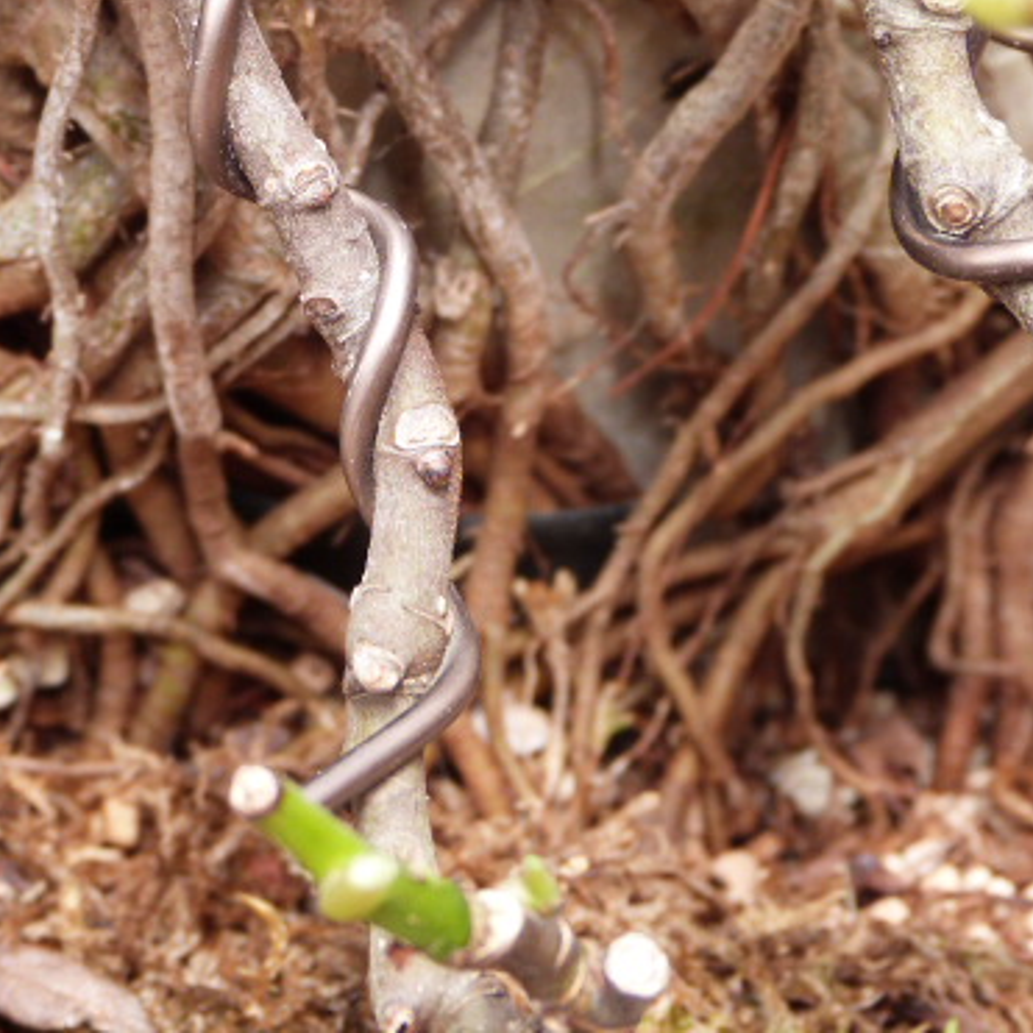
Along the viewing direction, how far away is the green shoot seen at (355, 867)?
The camera is 175 mm from the green shoot seen at (355, 867).

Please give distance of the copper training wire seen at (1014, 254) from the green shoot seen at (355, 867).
approx 75 mm

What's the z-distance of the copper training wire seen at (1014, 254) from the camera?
206 mm or so.

